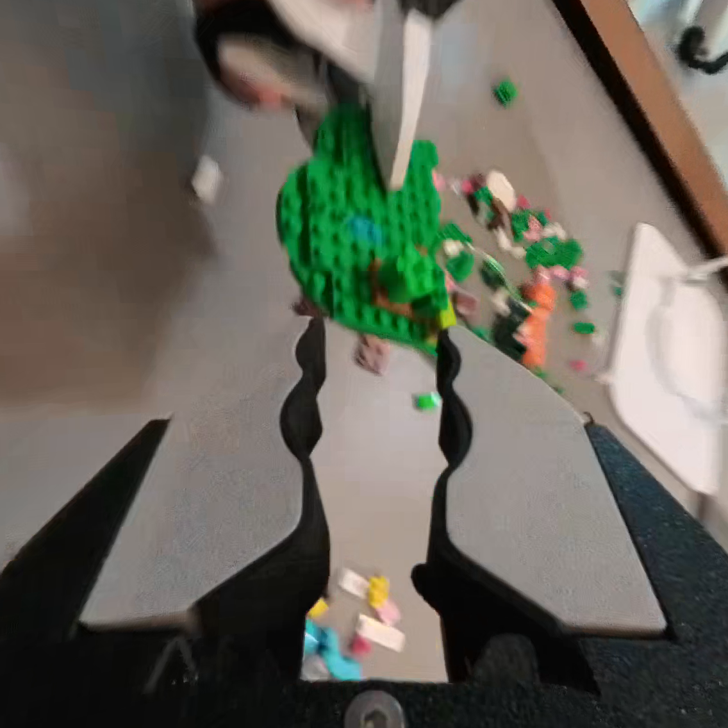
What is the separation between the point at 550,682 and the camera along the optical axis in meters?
0.065

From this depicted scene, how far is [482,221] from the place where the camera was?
0.353 m

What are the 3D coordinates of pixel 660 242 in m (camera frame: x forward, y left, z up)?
(0.511, -0.301, 0.124)

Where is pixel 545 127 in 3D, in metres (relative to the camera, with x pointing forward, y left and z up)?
(0.434, -0.155, 0.202)

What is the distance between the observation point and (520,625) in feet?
0.208

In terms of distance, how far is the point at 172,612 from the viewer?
2.48 inches

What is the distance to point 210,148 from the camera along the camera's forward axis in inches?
9.81

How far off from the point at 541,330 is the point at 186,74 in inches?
10.36

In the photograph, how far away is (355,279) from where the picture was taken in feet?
0.549

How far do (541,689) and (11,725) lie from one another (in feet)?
0.176

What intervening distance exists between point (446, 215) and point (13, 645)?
321mm

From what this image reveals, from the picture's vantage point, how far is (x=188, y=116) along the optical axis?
245 millimetres

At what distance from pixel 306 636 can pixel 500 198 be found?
1.003 ft

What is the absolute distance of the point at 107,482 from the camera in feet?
0.265

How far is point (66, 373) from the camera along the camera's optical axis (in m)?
0.197

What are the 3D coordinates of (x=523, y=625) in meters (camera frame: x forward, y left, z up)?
(0.063, -0.020, -0.032)
